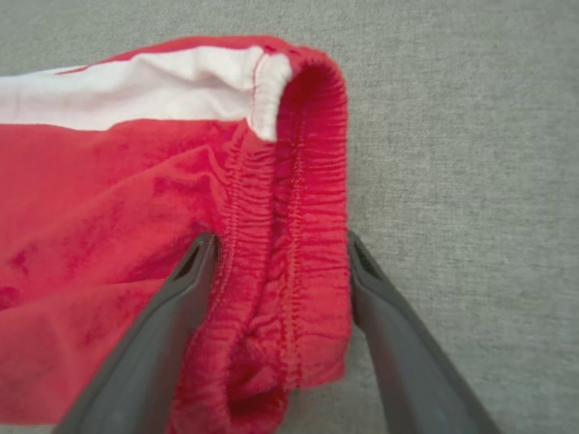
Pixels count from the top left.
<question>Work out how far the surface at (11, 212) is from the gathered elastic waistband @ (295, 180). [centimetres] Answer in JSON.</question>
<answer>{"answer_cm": 13}</answer>
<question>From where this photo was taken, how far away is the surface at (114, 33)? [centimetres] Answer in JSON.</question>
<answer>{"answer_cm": 17}</answer>
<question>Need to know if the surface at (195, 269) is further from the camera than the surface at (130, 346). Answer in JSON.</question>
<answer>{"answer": true}</answer>
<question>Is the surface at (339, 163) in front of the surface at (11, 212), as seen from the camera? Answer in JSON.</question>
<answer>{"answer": true}</answer>
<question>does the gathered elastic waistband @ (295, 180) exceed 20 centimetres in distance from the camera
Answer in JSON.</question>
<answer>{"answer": false}</answer>
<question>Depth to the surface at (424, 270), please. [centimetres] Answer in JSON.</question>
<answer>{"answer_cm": 10}</answer>
